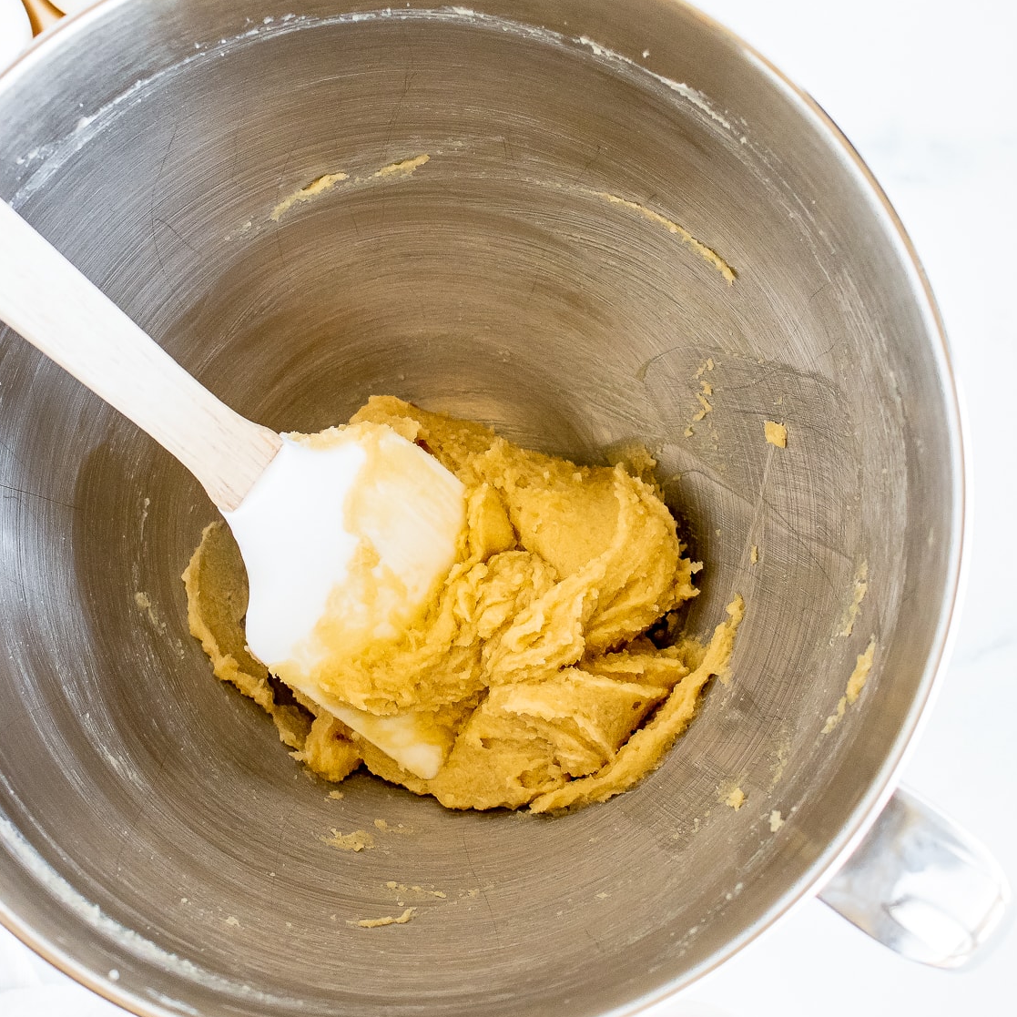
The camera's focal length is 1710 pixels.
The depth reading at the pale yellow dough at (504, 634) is 376mm.
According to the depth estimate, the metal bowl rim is 310mm from the camera.
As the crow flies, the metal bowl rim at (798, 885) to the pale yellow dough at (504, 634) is 90mm.
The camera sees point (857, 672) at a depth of 329mm.
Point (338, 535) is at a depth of 370mm.
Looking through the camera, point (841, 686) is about 332mm away.
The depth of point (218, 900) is 352mm.
